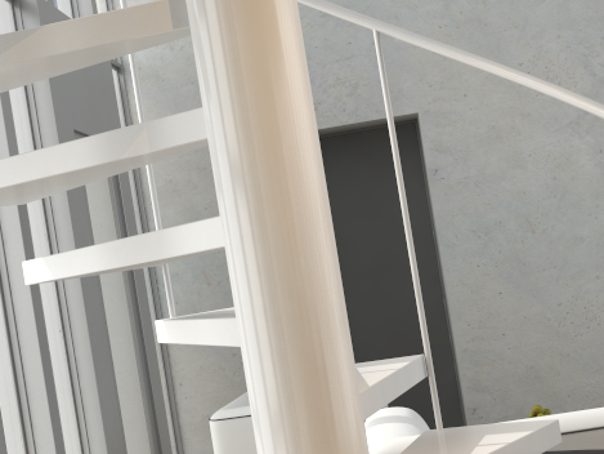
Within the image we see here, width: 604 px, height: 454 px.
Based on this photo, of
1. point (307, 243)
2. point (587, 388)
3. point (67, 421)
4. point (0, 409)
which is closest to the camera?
point (307, 243)

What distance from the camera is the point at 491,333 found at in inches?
278

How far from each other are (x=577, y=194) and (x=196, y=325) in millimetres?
4856

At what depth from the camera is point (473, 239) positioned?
7072 mm

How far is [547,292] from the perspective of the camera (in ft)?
23.1

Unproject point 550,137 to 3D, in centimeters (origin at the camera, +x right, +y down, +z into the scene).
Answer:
(153, -55, 704)

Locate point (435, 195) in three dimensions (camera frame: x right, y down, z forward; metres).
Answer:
(0.83, -0.20, 7.09)

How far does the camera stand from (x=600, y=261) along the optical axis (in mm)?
7006

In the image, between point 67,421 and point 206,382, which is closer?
point 67,421

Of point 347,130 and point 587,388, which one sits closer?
point 587,388

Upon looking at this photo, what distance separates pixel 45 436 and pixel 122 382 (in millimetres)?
1334

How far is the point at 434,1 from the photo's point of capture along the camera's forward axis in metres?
7.12

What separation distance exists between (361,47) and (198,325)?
4.81 meters

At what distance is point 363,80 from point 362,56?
153 millimetres

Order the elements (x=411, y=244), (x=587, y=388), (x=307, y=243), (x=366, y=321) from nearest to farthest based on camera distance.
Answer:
(x=307, y=243) < (x=411, y=244) < (x=587, y=388) < (x=366, y=321)

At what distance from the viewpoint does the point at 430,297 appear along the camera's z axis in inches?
293

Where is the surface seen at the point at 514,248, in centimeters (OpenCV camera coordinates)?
(131, 13, 705)

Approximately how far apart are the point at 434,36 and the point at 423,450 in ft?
15.6

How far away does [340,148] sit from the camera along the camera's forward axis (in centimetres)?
750

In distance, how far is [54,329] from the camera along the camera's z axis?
200 inches

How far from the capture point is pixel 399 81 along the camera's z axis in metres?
7.12

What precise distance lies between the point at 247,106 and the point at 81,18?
0.39 meters
